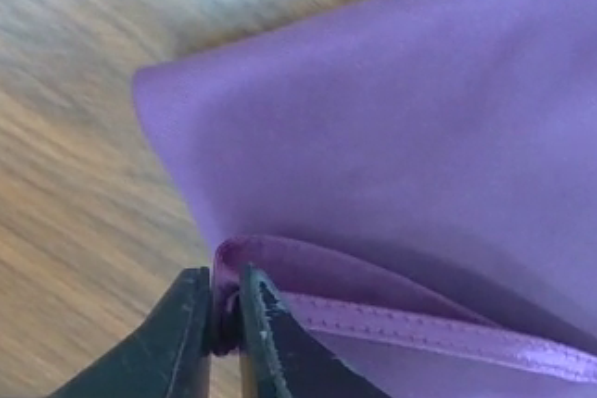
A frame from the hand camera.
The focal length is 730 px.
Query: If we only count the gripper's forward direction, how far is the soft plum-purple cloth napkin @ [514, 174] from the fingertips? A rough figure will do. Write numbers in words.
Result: Thirty-one millimetres
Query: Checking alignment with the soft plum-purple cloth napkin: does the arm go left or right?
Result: Right
